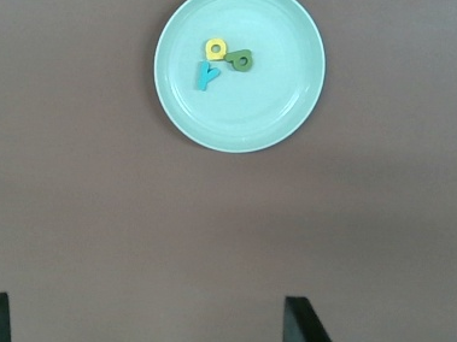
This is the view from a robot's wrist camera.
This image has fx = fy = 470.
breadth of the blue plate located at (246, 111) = 198 millimeters
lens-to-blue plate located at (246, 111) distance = 574 millimeters
